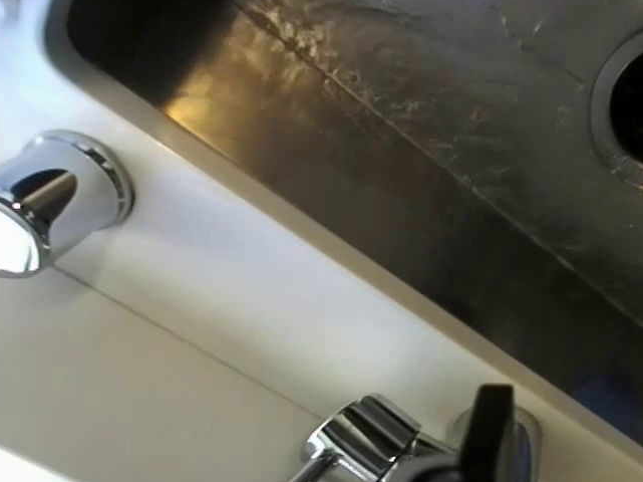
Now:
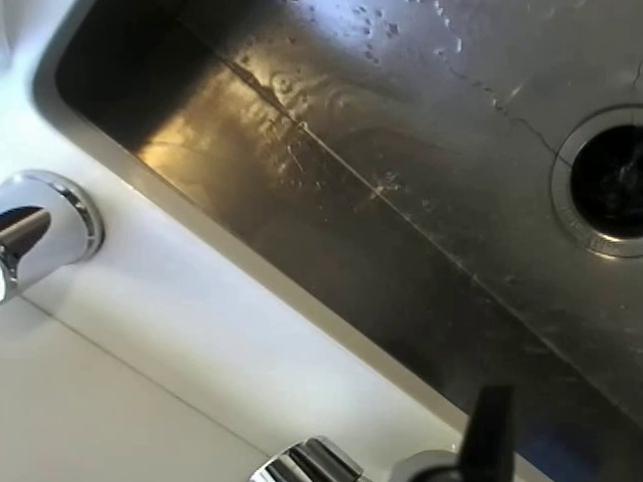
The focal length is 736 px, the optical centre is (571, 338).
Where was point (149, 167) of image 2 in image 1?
[175, 120]
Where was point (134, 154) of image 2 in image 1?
[158, 107]
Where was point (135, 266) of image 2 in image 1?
[170, 228]
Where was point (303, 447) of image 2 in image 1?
[358, 405]
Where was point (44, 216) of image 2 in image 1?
[70, 179]
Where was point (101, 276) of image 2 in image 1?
[136, 241]
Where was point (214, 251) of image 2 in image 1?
[249, 206]
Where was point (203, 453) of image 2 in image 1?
[255, 417]
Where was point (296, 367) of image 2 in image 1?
[343, 323]
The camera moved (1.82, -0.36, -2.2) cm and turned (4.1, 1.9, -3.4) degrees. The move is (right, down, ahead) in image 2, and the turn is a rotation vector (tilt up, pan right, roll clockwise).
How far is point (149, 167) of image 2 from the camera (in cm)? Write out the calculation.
Match in image 1: (175, 120)
Lens distortion: small
Corrected for the turn = (175, 120) rotated by (-4.1, -1.9, 3.4) degrees = (163, 149)
Disparity in y = 149 - 167 = -18 px
Pixels from centre = 149 - 338 = -189 px
Depth = (focal length · move down - pixels from centre · move ahead) / disparity = (736 · (-0.36) - (-189) · (-2.2)) / (-18) = (-264.96 - 415.8) / (-18) = -680.76 / (-18) = 37.8 cm
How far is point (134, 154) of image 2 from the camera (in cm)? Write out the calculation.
Match in image 1: (158, 107)
Lens distortion: small
Corrected for the turn = (158, 107) rotated by (-4.1, -1.9, 3.4) degrees = (147, 135)
Disparity in y = 135 - 154 = -19 px
Pixels from centre = 135 - 338 = -203 px
Depth = (focal length · move down - pixels from centre · move ahead) / disparity = (736 · (-0.36) - (-203) · (-2.2)) / (-19) = (-264.96 - 446.6) / (-19) = -711.56 / (-19) = 37.5 cm
